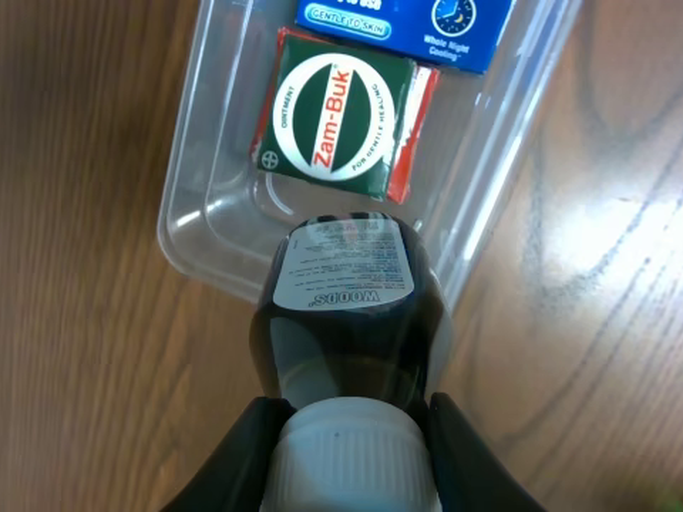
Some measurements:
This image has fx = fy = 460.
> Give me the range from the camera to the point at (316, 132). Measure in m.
around 0.212m
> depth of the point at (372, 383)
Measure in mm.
around 88mm
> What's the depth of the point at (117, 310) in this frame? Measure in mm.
around 328mm
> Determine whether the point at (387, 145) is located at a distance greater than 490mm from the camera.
no
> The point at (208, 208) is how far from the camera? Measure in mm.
around 233mm
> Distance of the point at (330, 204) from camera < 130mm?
no
